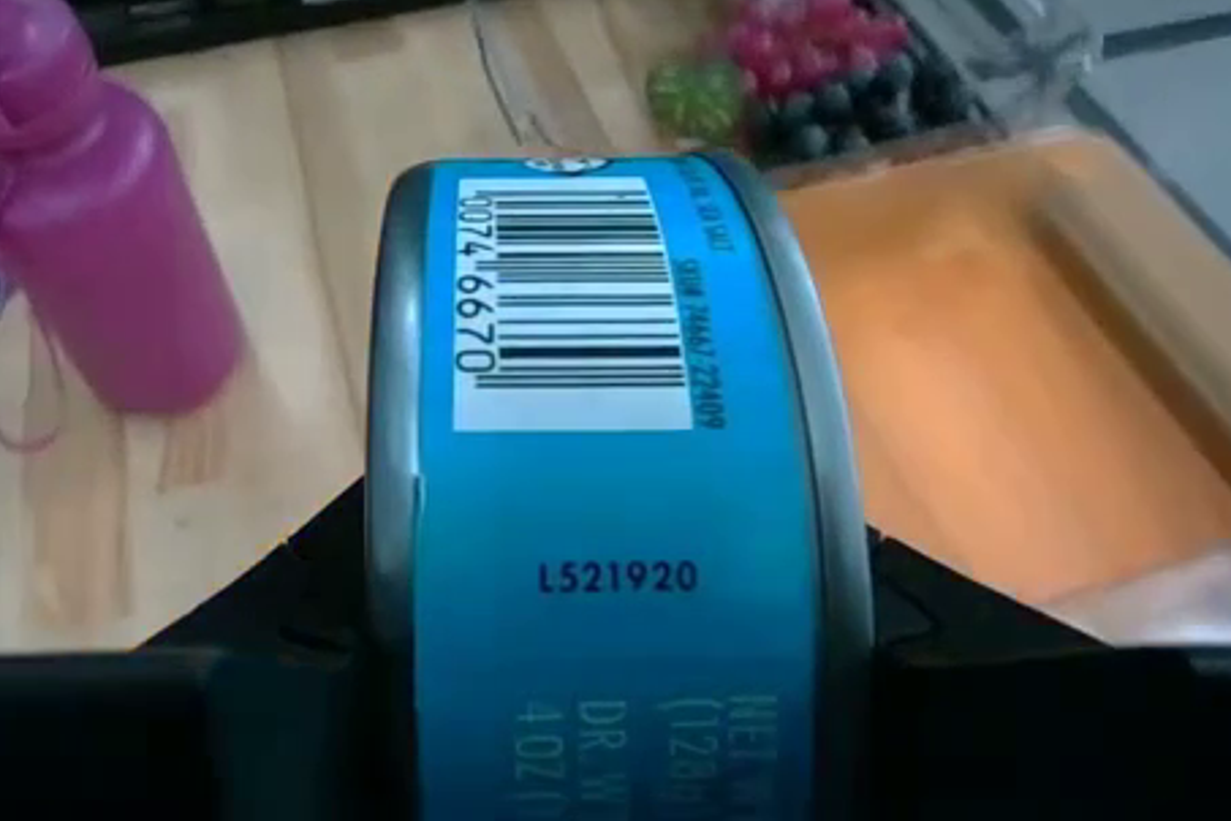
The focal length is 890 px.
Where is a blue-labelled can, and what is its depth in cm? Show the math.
Position in the image: (618, 558)
Endpoints: (367, 493), (853, 484)
Size in the image = sqrt((853 - 367)^2 + (493 - 484)^2) = 486 px
True size: about 3.3 cm
Distance = focal length * true size / size in the image = 890 * 3.3 / 486 = 6.0 cm
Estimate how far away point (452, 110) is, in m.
0.50
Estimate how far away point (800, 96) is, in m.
0.42
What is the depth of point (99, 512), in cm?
36.3
